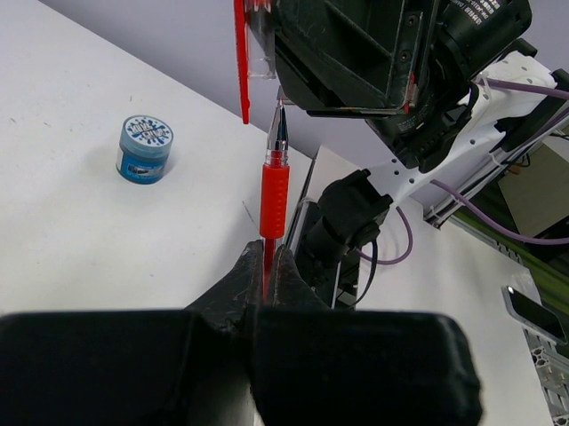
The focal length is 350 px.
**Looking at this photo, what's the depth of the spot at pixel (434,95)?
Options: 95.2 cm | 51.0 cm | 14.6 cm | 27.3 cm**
27.3 cm

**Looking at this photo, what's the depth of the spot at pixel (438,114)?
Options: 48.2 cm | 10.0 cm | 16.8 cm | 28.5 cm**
28.5 cm

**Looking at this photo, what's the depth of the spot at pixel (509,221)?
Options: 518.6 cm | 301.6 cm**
301.6 cm

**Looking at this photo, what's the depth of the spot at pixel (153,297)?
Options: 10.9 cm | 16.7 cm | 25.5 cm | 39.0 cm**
39.0 cm

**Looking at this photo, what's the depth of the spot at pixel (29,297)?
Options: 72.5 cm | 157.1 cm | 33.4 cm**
33.4 cm

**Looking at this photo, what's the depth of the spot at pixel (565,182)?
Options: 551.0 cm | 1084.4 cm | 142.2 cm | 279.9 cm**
279.9 cm

